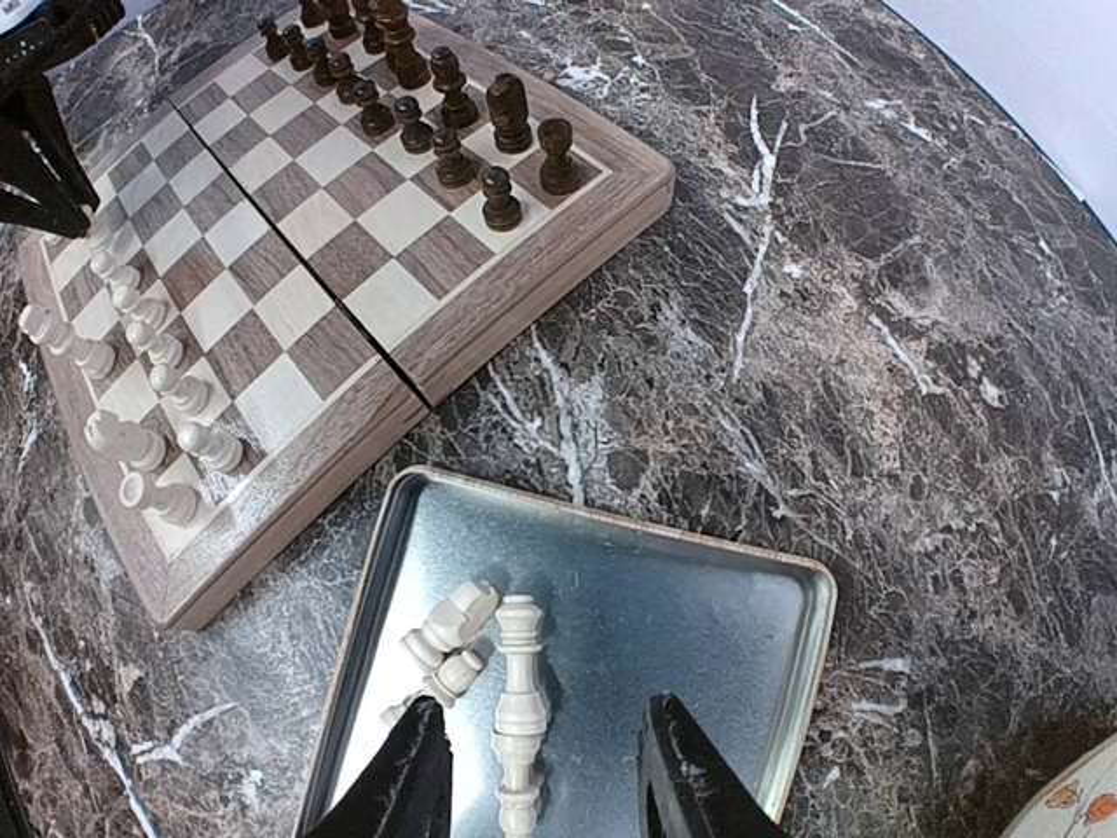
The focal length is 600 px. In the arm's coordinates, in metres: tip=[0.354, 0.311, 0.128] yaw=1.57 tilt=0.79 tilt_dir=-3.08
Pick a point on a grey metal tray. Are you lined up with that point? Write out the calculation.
Grey metal tray: pixel (657, 610)
Going straight down, the gripper lands at: (567, 672)
Offset right in the picture ≈ 0.033 m
Offset up in the picture ≈ 0.022 m
Picture right, in the arm's axes = (cos(yaw), sin(yaw)) = (cos(1.57), sin(1.57)) = (0.001, 1.000)
Picture up, in the arm's axes = (-sin(yaw), cos(yaw)) = (-1.000, 0.001)
Move = offset right × picture right + offset up × picture up = 0.033 × (0.001, 1.000) + 0.022 × (-1.000, 0.001) = (-0.022, 0.033) m
Target = tip + move = (0.354, 0.311) + (-0.022, 0.033) = (0.332, 0.344) m
Length of the move = √((-0.022)² + 0.033²) = 0.040 m
Lined up (within 0.02 m)? 0.040 ≥ 0.02, so no
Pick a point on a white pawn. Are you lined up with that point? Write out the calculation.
White pawn: pixel (219, 449)
Going straight down, the gripper lands at: (567, 672)
Offset right in the picture ≈ -0.127 m
Offset up in the picture ≈ 0.076 m
Picture right, in the arm's axes = (cos(yaw), sin(yaw)) = (cos(1.57), sin(1.57)) = (0.001, 1.000)
Picture up, in the arm's axes = (-sin(yaw), cos(yaw)) = (-1.000, 0.001)
Move = offset right × picture right + offset up × picture up = -0.127 × (0.001, 1.000) + 0.076 × (-1.000, 0.001) = (-0.076, -0.127) m
Target = tip + move = (0.354, 0.311) + (-0.076, -0.127) = (0.278, 0.184) m
Length of the move = √((-0.076)² + (-0.127)²) = 0.148 m
Lined up (within 0.02 m)? 0.148 ≥ 0.02, so no
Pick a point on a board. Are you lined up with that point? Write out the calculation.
Board: pixel (335, 287)
Going straight down, the gripper lands at: (567, 672)
Offset right in the picture ≈ -0.090 m
Offset up in the picture ≈ 0.147 m
Picture right, in the arm's axes = (cos(yaw), sin(yaw)) = (cos(1.57), sin(1.57)) = (0.001, 1.000)
Picture up, in the arm's axes = (-sin(yaw), cos(yaw)) = (-1.000, 0.001)
Move = offset right × picture right + offset up × picture up = -0.090 × (0.001, 1.000) + 0.147 × (-1.000, 0.001) = (-0.147, -0.090) m
Target = tip + move = (0.354, 0.311) + (-0.147, -0.090) = (0.207, 0.221) m
Length of the move = √((-0.147)² + (-0.090)²) = 0.172 m
Lined up (within 0.02 m)? 0.172 ≥ 0.02, so no
